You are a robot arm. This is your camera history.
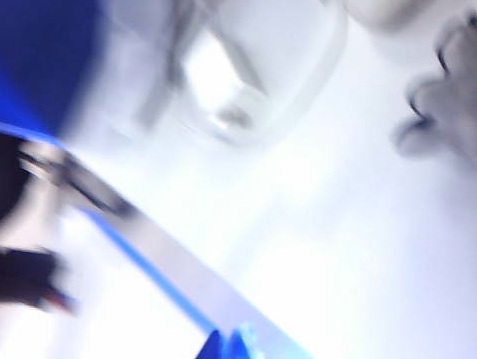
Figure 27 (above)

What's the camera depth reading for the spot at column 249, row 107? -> The spot at column 249, row 107 sits about 379 mm away.
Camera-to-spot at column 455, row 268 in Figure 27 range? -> 239 mm.
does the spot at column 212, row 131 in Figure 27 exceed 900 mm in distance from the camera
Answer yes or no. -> No.
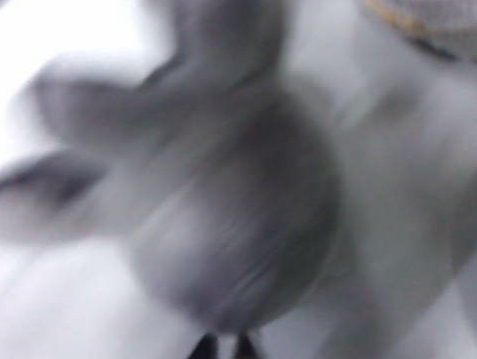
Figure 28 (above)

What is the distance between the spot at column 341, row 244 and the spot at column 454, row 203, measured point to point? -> It comes to 32 mm.
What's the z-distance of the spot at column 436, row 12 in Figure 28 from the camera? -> It's 94 mm away.
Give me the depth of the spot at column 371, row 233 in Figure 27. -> I'd estimate 278 mm.
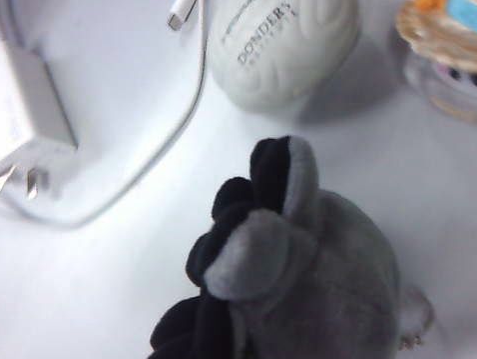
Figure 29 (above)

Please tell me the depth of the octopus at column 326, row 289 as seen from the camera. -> It's roughly 101 mm from the lens.
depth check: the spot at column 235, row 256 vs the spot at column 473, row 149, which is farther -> The spot at column 473, row 149, it's more distant.
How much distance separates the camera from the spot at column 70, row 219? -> The depth is 259 mm.
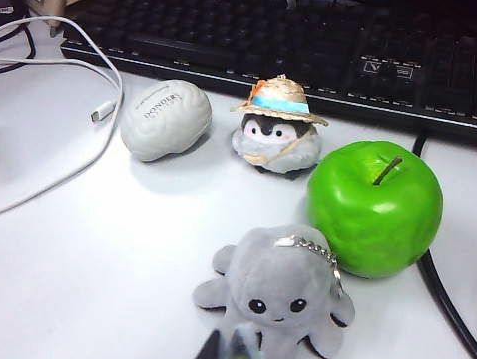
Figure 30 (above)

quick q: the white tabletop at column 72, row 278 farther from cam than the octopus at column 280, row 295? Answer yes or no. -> Yes.
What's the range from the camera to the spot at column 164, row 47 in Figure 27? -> About 479 mm.
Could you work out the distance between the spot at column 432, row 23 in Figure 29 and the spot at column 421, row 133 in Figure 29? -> The distance is about 57 mm.
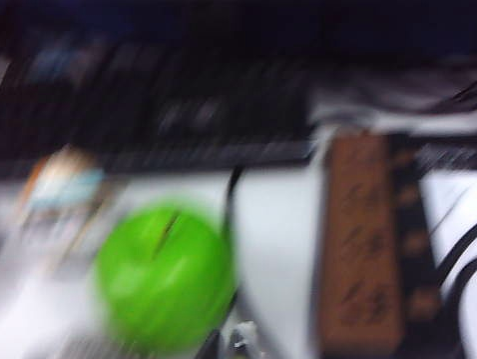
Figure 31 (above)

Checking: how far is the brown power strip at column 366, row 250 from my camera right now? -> I'd estimate 270 mm.
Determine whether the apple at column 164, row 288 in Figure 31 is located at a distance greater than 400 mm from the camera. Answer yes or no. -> No.
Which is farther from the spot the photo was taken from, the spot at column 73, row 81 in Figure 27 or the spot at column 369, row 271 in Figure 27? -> It would be the spot at column 73, row 81 in Figure 27.
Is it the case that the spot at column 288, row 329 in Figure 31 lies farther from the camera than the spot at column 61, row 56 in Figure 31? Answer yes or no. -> No.
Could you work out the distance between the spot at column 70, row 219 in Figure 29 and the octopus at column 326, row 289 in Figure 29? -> Looks like 193 mm.
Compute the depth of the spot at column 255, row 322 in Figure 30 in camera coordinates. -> Around 243 mm.
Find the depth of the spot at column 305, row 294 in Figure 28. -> That's 124 mm.
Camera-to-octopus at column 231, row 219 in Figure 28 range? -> The camera is 112 mm from the octopus at column 231, row 219 in Figure 28.
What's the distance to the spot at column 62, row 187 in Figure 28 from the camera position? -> The spot at column 62, row 187 in Figure 28 sits about 151 mm away.
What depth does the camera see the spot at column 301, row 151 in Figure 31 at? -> Roughly 366 mm from the viewpoint.
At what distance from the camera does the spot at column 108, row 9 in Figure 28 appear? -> Its depth is about 153 mm.
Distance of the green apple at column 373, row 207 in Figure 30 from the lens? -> It's roughly 241 mm from the lens.
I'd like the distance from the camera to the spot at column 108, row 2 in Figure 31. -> I'd say 552 mm.
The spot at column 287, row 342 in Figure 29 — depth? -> Around 99 mm.
